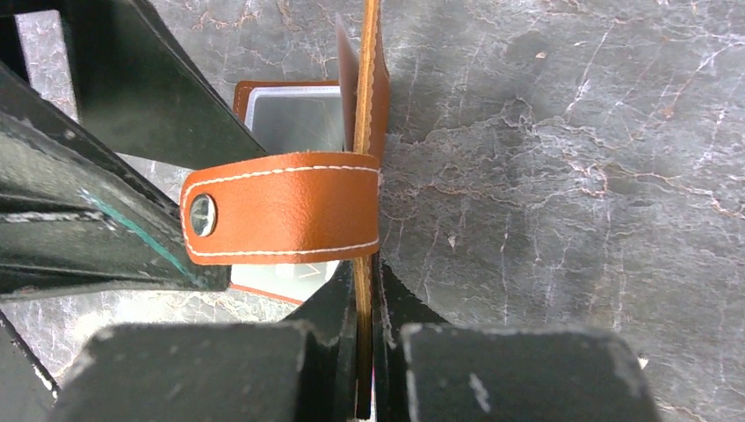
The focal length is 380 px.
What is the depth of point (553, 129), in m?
0.13
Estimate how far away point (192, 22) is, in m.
0.22
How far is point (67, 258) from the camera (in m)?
0.10
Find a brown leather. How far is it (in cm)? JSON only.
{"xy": [296, 200], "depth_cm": 7.2}
